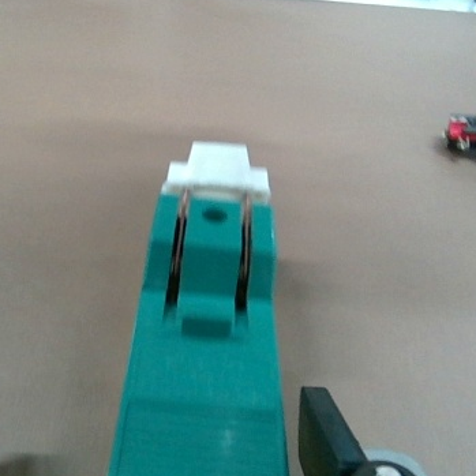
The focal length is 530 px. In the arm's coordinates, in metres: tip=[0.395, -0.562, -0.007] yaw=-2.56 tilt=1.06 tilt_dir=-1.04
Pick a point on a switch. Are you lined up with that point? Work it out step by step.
Switch: pixel (202, 390)
Spot straight below the gripper: (145, 417)
Error right in the picture ≈ 0.014 m
Error up in the picture ≈ -0.011 m, after correcting for the viewing angle (in raw pixels, the point is above the landing spot)
Picture right, in the arm's axes = (cos(yaw), sin(yaw)) = (cos(-2.56), sin(-2.56)) = (-0.836, -0.549)
Picture up, in the arm's axes = (-sin(yaw), cos(yaw)) = (0.549, -0.836)
Move = error right · picture right + error up · picture up = 0.014 · (-0.836, -0.549) + (-0.011) · (0.549, -0.836) = (-0.018, 0.002) m
New position = tip + move = (0.395, -0.562) + (-0.018, 0.002) = (0.377, -0.560) m
Distance to move = √((-0.018)² + 0.002²) = 0.018 m
Lined up (within 0.02 m)? 0.018 < 0.02, so yes
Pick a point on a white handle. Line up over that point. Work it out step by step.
White handle: pixel (216, 168)
Spot straight below the gripper: (145, 417)
Error right in the picture ≈ 0.022 m
Error up in the picture ≈ 0.074 m
Picture right, in the arm's axes = (cos(yaw), sin(yaw)) = (cos(-2.56), sin(-2.56)) = (-0.836, -0.549)
Picture up, in the arm's axes = (-sin(yaw), cos(yaw)) = (0.549, -0.836)
Move = error right · picture right + error up · picture up = 0.022 · (-0.836, -0.549) + 0.074 · (0.549, -0.836) = (0.022, -0.074) m
New position = tip + move = (0.395, -0.562) + (0.022, -0.074) = (0.417, -0.636) m
Distance to move = √(0.022² + (-0.074)²) = 0.077 m
Lined up before the move (within 0.02 m)? 0.077 ≥ 0.02, so no
